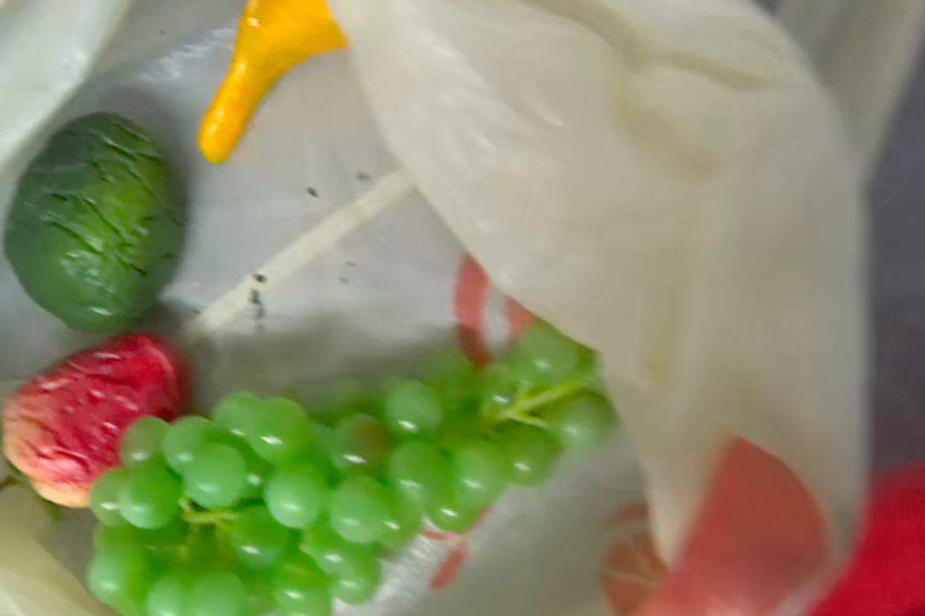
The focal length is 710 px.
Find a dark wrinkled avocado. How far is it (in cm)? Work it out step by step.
Position in the image: (95, 219)
Edges: (41, 305), (155, 143)
Apparent size = √((155 - 41)² + (305 - 143)²) = 198 px
Physical size ≈ 6.7 cm
Distance from the camera = focal length · physical size / apparent size = 710 · 6.7 / 198 = 24.0 cm
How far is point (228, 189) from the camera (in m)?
0.272
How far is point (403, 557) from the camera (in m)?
0.241
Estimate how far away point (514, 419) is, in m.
0.209
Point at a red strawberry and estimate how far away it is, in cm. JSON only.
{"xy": [68, 418], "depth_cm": 25.0}
